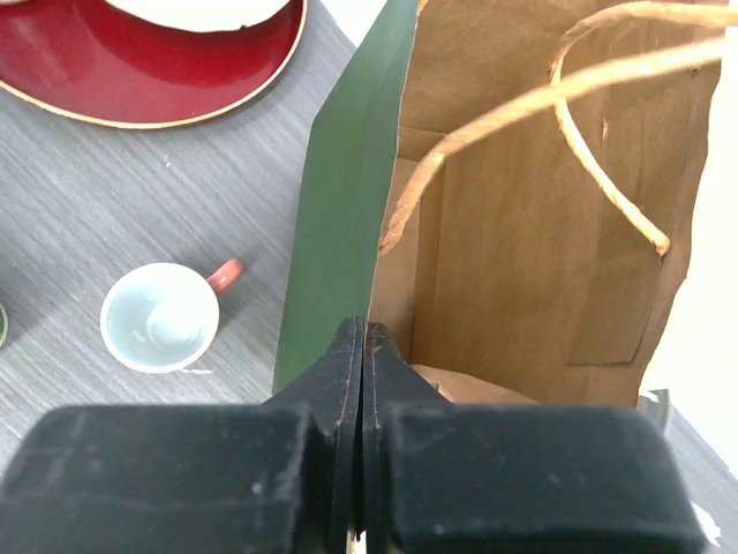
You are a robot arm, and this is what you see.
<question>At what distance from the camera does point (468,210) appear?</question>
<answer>I'd estimate 32.3cm.</answer>
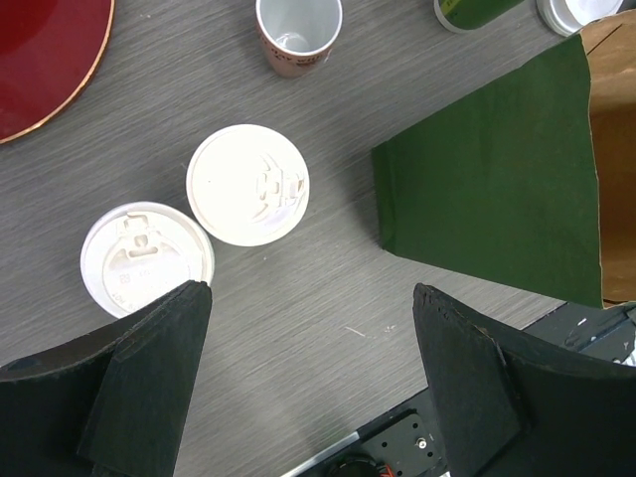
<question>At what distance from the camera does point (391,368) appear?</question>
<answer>I'd estimate 43.1cm.</answer>
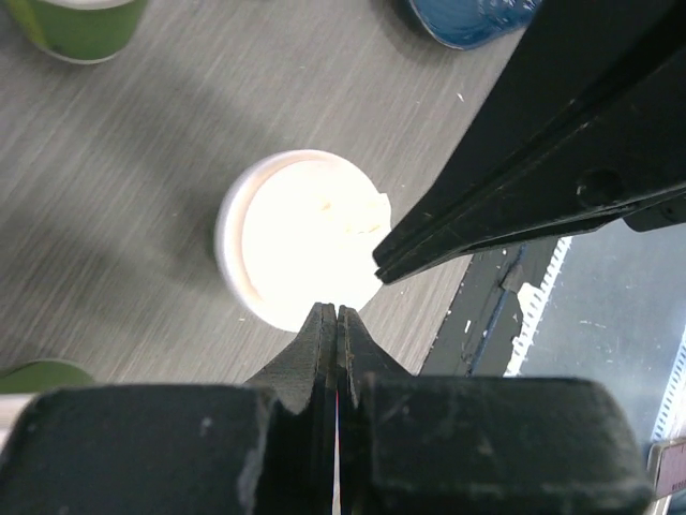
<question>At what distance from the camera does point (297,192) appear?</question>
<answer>I'd estimate 18.8cm.</answer>
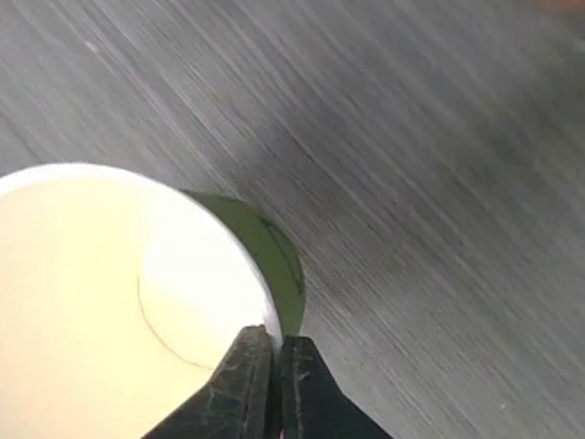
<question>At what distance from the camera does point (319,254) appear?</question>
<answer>I'd estimate 29.6cm.</answer>
